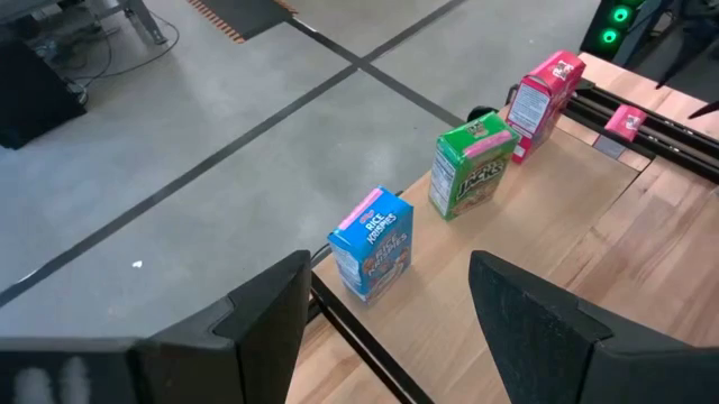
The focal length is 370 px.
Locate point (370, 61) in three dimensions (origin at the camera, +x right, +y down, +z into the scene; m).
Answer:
(0.053, -0.915, 2.307)

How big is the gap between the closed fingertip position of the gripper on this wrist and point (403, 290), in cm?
31.4

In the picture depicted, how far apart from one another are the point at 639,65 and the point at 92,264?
2722 mm

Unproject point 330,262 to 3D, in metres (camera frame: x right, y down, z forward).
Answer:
(-0.037, 0.069, 0.440)

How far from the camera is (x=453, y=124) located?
76.79 inches

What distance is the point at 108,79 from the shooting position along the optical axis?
2.44 meters

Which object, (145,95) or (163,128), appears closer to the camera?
(163,128)

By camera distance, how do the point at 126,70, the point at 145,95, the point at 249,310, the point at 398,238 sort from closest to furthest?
1. the point at 249,310
2. the point at 398,238
3. the point at 145,95
4. the point at 126,70

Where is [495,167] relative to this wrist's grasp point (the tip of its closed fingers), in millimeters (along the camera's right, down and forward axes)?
(139, -60, 293)

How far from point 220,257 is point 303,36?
1680 millimetres

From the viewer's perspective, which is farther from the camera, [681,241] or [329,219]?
[329,219]

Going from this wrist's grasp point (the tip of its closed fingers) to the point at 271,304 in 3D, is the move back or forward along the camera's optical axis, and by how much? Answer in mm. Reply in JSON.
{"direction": "back", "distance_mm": 38}

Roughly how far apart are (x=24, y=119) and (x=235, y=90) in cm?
120.5

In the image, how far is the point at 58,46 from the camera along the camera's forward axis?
8.680 ft

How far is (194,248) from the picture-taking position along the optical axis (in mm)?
1656

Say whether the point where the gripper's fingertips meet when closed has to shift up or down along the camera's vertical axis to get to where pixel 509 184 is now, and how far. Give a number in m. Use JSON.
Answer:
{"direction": "up", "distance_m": 0.046}

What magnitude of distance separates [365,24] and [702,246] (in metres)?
2.44

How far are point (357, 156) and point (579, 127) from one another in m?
1.25

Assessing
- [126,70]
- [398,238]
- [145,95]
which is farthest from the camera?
[126,70]

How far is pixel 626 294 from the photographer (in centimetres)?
52.9

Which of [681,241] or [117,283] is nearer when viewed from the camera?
[681,241]

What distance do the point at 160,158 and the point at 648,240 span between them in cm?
213.3

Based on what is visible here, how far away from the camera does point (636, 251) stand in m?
0.56

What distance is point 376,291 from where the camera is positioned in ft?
1.28

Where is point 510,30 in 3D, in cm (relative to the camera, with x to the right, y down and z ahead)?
(97.9, -114.6, 237.3)

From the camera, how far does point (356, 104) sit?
2089 mm

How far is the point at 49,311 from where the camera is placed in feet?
5.07
